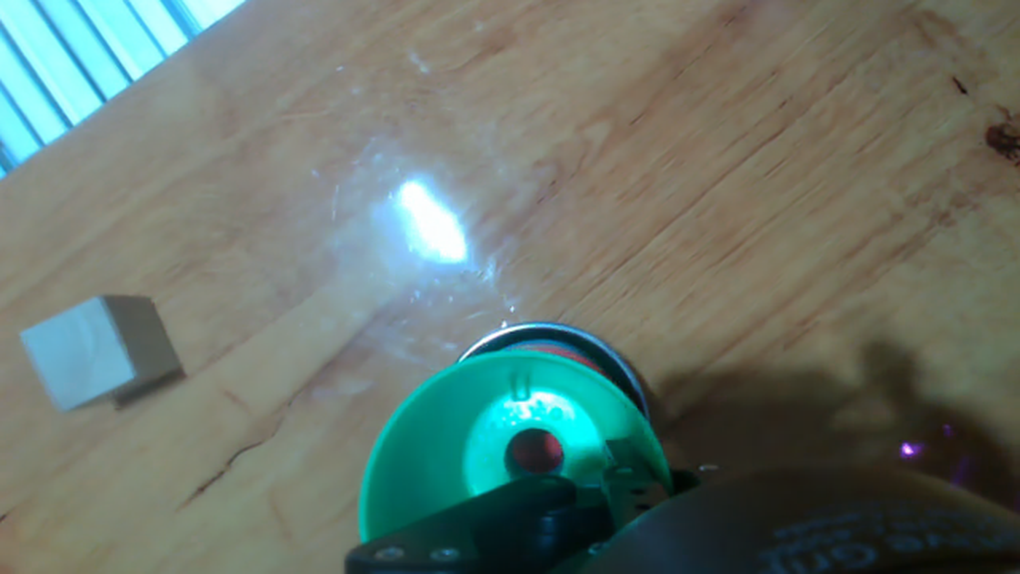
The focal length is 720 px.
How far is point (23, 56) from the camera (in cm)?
43.9
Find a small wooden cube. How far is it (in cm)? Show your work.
Position in the image: (101, 351)
Edges: (79, 304), (120, 394)
Size in the image = sqrt((120 - 79)^2 + (394 - 304)^2) = 99 px
Actual size ≈ 5.2 cm
Distance from the camera = focal length * actual size / size in the image = 720 * 5.2 / 99 = 37.8 cm
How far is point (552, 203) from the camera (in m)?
0.434
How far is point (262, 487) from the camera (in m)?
0.431
